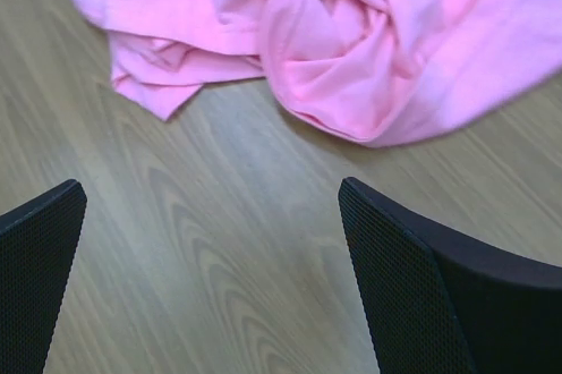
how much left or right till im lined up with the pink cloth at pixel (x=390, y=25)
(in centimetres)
Right by 12.5 centimetres
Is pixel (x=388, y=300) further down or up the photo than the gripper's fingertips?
Down
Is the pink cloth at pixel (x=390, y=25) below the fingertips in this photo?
No
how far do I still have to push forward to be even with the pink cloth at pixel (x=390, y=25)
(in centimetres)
18.3 centimetres
